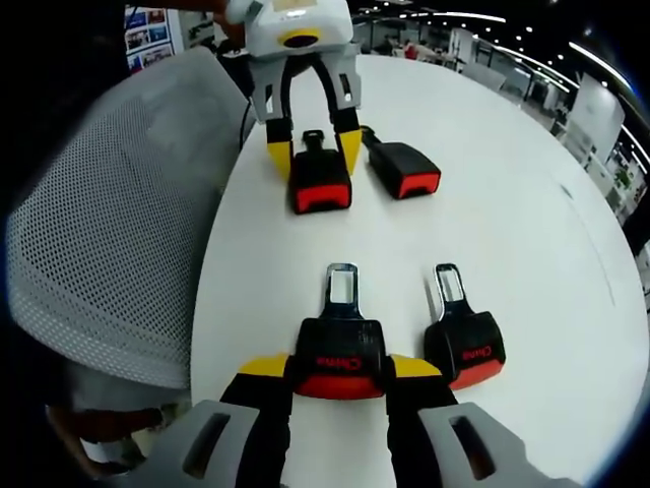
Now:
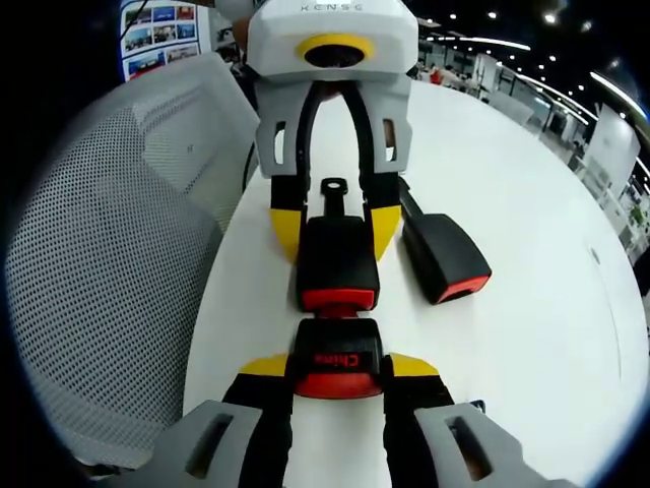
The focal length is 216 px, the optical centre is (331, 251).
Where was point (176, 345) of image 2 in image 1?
[190, 269]
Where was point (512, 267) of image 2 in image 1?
[471, 183]
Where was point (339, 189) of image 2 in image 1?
[317, 136]
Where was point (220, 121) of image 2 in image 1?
[214, 102]
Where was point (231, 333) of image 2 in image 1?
[240, 239]
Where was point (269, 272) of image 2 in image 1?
[268, 195]
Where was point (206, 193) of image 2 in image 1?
[208, 157]
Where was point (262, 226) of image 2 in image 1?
[260, 165]
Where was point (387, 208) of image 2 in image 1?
[351, 132]
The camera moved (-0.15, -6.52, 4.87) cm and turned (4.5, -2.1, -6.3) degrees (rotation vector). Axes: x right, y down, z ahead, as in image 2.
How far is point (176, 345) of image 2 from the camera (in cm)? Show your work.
In image 1: (190, 269)
Lens distortion: too large to triangulate
Depth by eye ≈ 13.9 cm
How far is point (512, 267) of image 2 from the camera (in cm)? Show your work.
In image 1: (471, 183)
Lens distortion: too large to triangulate
Depth by eye ≈ 16.8 cm
